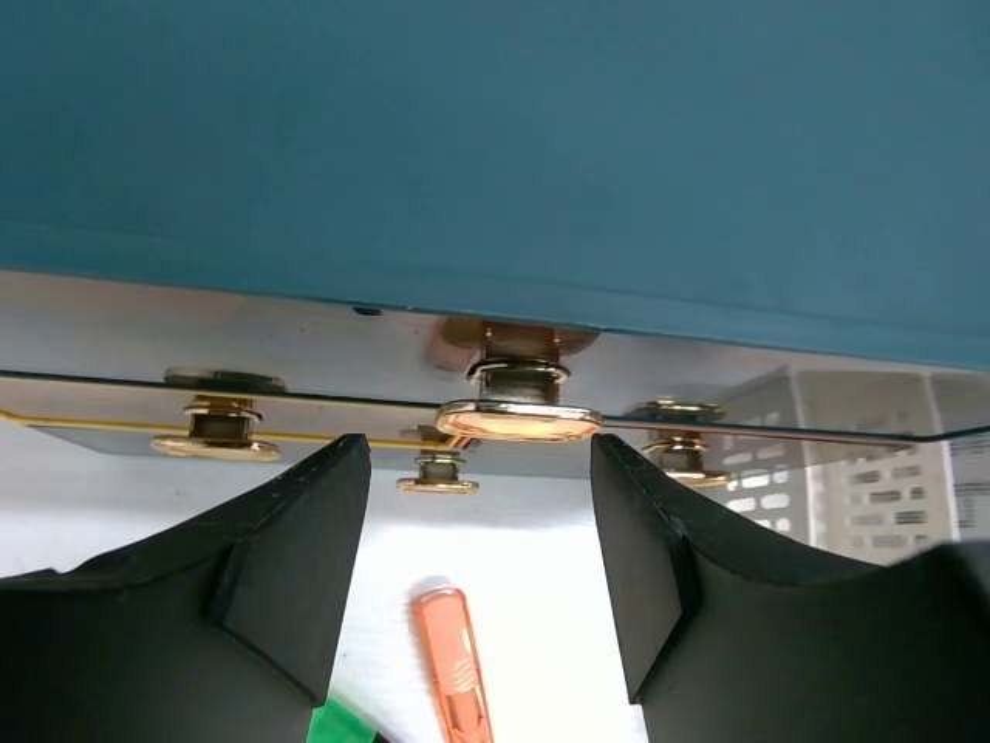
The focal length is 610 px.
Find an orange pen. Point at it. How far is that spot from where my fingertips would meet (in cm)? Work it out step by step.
Where the fingertips would meet: pixel (475, 446), depth ≈ 14.9 cm
Orange pen: pixel (444, 630), depth ≈ 30.0 cm
Ahead = object depth − fingertip depth = 30.0 − 14.9 = 15.1 cm
Right of the fingertips ≈ -2.1 cm
Down from the fingertips ≈ 10.8 cm
Distance = √(ahead² + right² + down²) = √(15.1² + (-2.1)² + 10.8²) = 18.7 cm
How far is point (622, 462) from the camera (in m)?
0.118
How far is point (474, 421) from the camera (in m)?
0.138
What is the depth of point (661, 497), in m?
0.098
